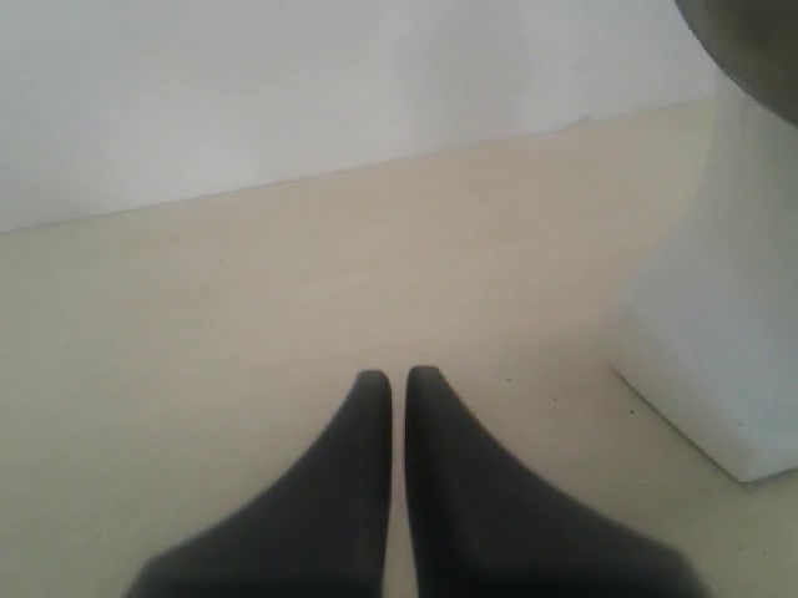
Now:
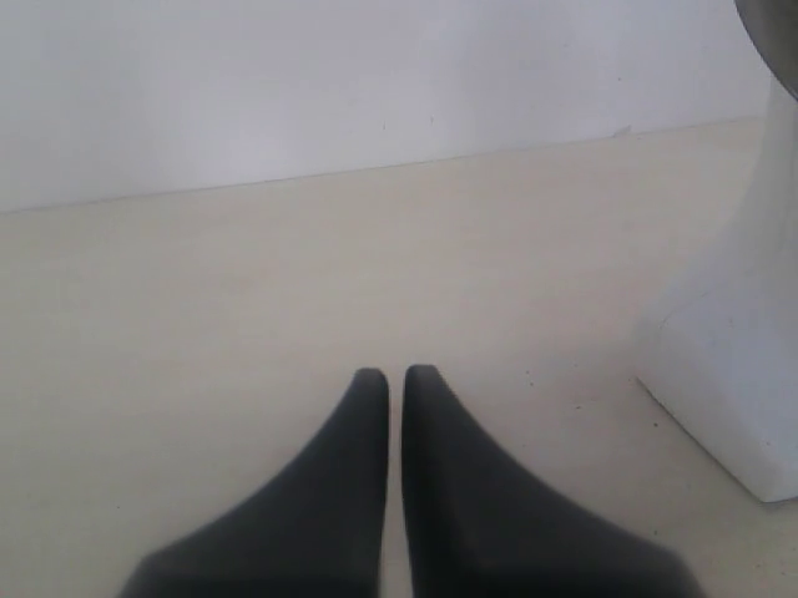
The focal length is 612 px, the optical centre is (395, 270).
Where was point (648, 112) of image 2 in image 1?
[606, 99]
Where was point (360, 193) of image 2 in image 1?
[327, 197]
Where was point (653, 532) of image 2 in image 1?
[637, 520]
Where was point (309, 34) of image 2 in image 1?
[265, 38]
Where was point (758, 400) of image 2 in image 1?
[730, 383]
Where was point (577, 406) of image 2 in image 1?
[556, 399]
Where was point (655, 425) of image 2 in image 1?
[632, 413]
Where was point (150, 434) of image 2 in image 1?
[127, 460]
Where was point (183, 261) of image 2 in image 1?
[151, 277]
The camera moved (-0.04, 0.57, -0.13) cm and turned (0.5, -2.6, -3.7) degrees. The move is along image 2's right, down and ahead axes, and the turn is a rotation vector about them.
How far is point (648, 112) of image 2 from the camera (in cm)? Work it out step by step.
Match in image 1: (606, 99)
Lens distortion: small
Corrected for the turn = (606, 99) rotated by (-0.5, 2.6, 3.7) degrees = (648, 117)
Shift in y = 117 - 112 = 5 px, too small to triangulate
Depth by eye: about 68.6 cm
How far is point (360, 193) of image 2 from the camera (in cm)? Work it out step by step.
Match in image 1: (327, 197)
Lens distortion: small
Corrected for the turn = (327, 197) rotated by (-0.5, 2.6, 3.7) degrees = (360, 199)
Shift in y = 199 - 193 = 6 px, too small to triangulate
Depth by eye: about 59.5 cm
